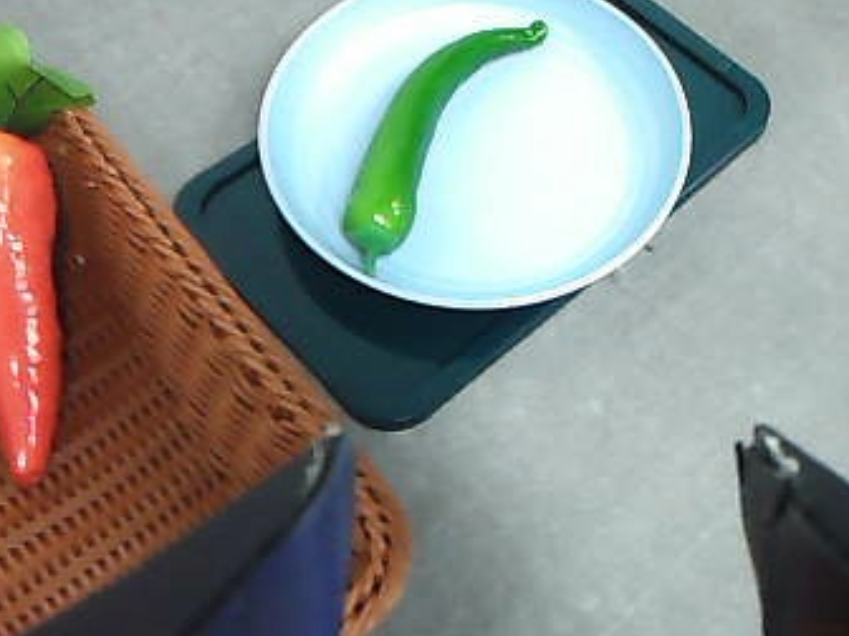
Considering only the image's vertical axis, the way the dark tray at (395, 359) lies from the pepper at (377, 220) is down.
Horizontally, the dark tray at (395, 359) falls on this side of the gripper in the photo: left
From the camera's view, the pepper is located, with respect to the hand, on the left.
